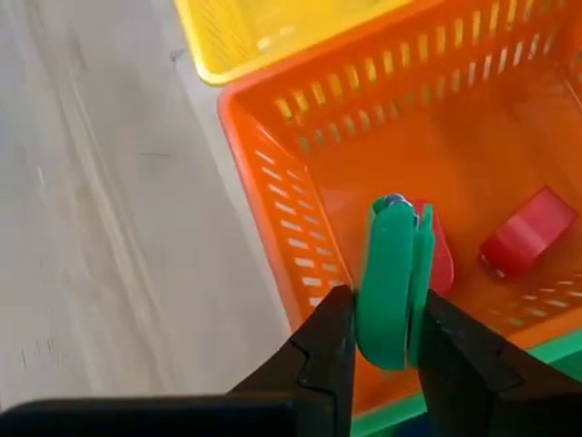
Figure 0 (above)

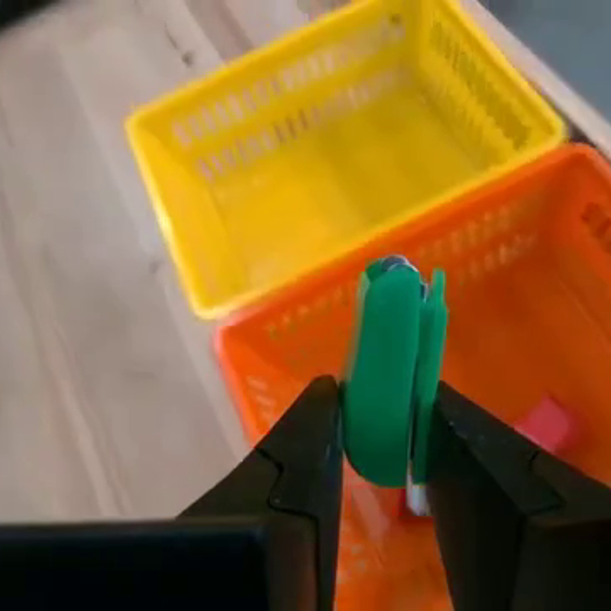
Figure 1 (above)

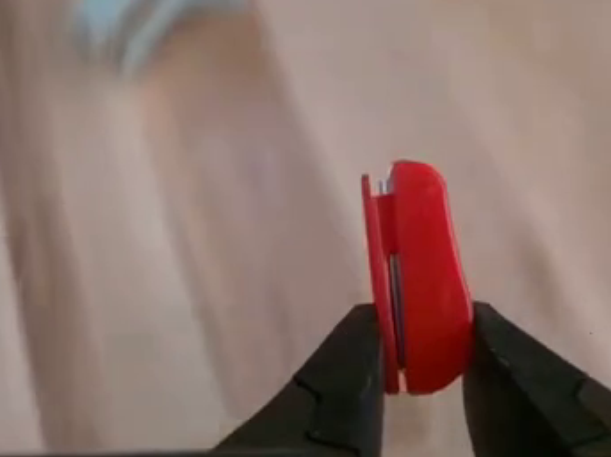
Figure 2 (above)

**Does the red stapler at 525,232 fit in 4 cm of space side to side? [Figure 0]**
Yes

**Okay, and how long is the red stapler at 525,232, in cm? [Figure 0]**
3.5 cm

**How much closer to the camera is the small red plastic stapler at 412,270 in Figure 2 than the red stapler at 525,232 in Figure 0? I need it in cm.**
5.3 cm

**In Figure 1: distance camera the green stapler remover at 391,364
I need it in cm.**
8.9 cm

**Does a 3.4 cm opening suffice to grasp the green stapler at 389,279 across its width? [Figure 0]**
Yes

